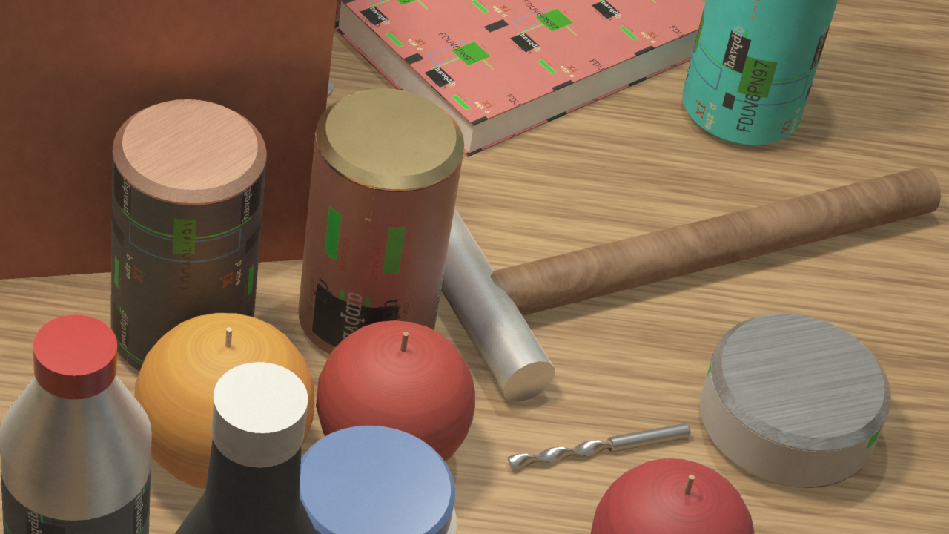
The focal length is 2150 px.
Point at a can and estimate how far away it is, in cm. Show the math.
Location: (183, 219)
Edge pixels: (187, 319), (189, 99)
Apparent size = sqrt((189 - 187)**2 + (319 - 99)**2) = 220 px
Physical size ~ 9.7 cm
Distance from the camera = focal length * physical size / apparent size = 2150 * 9.7 / 220 = 94.8 cm
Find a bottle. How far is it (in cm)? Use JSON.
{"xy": [75, 440], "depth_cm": 78.7}
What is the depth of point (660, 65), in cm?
119.2
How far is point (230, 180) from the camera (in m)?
0.912
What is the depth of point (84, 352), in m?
0.777
